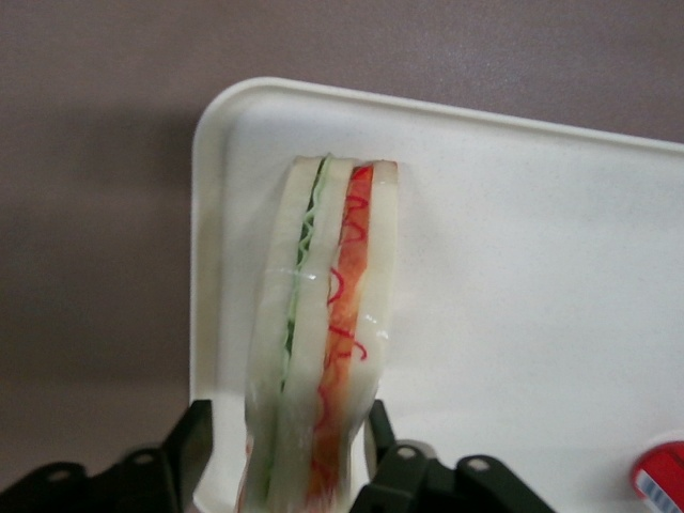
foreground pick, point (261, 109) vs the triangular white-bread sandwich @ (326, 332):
the triangular white-bread sandwich @ (326, 332)
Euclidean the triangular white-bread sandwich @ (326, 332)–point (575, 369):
17.3 cm
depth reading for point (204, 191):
19.9 cm
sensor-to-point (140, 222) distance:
20.5 cm
